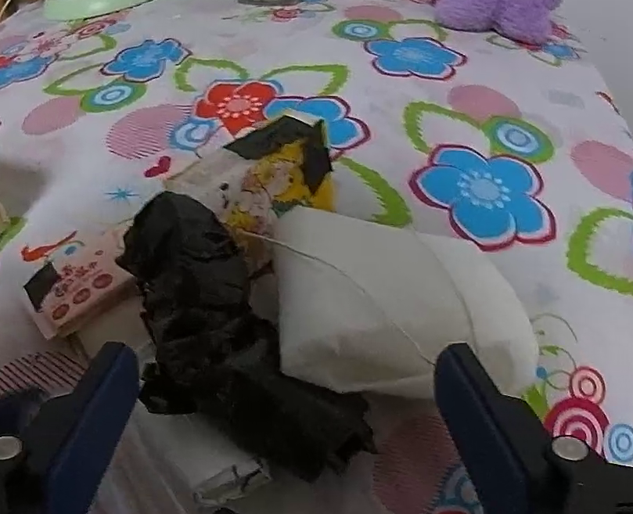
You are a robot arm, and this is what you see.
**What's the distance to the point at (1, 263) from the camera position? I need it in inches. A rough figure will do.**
8

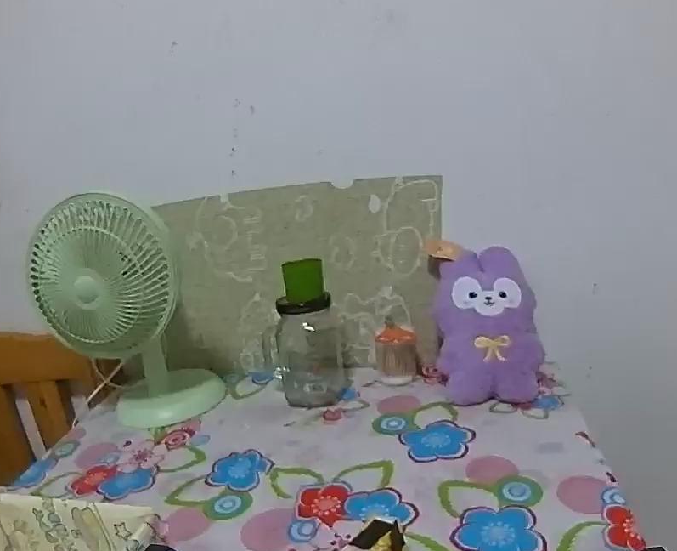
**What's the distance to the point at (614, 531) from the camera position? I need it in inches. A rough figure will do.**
14

